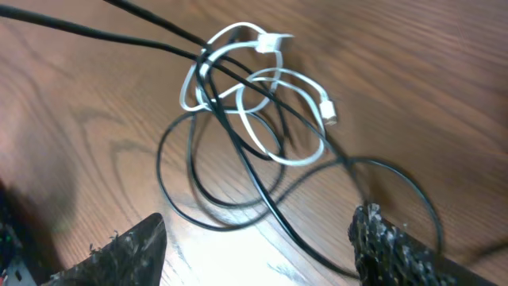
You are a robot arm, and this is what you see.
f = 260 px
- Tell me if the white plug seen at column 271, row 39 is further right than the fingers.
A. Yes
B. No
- A
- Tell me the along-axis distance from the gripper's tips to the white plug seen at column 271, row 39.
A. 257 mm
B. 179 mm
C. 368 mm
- A
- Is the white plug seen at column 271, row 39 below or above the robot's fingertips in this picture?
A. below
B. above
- B
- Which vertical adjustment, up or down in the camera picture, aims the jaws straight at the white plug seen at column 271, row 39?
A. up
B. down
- A
